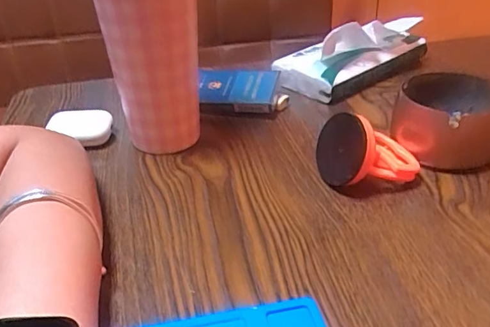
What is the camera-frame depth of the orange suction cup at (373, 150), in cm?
36.7
